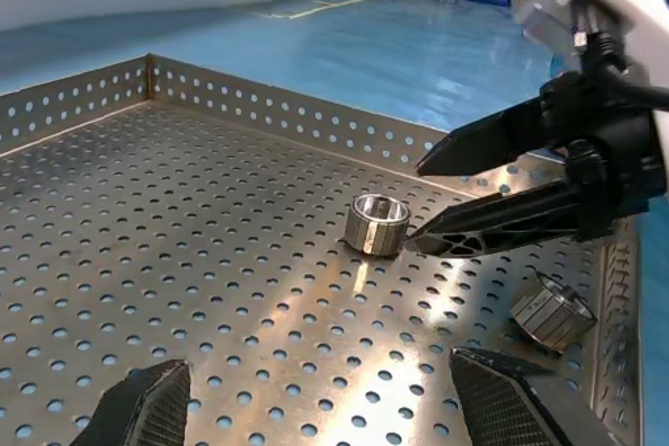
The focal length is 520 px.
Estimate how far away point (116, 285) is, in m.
0.26
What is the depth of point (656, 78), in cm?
19.2
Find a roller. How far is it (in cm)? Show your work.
Pixel: (377, 224)
Edge pixels: (366, 255), (386, 196)
Size in pixels = √((386 − 366)² + (255 − 196)²) = 62 px
Physical size ≈ 3.6 cm
Depth = focal length × physical size / size in pixels = 520 × 3.6 / 62 = 30.2 cm
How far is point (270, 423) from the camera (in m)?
0.20
